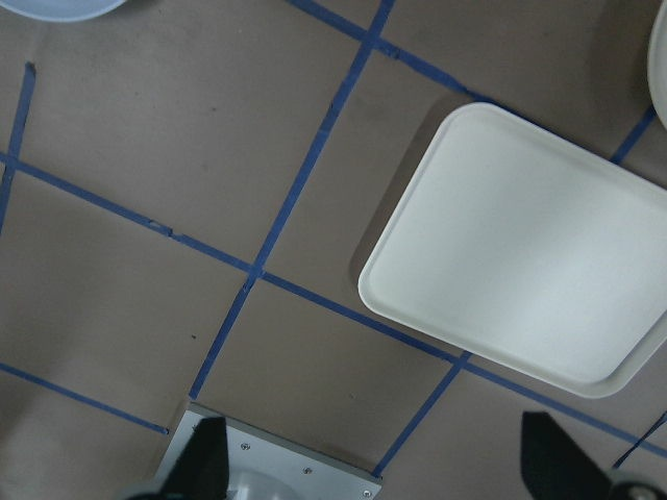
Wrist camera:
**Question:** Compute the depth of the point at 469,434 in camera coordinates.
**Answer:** The camera is 55.5 centimetres from the point at 469,434.

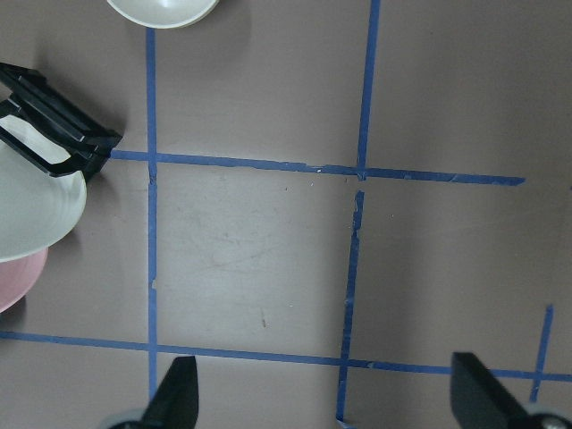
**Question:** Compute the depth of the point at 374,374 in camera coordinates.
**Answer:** The camera is 52.1 centimetres from the point at 374,374.

